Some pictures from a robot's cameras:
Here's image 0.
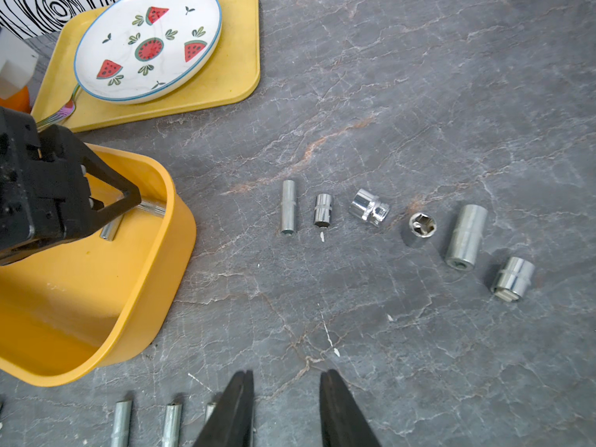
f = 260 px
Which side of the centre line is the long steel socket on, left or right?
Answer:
Right
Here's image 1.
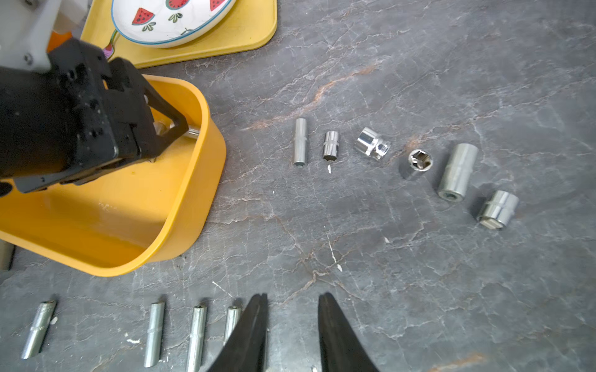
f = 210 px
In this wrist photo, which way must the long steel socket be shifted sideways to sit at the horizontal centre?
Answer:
Right
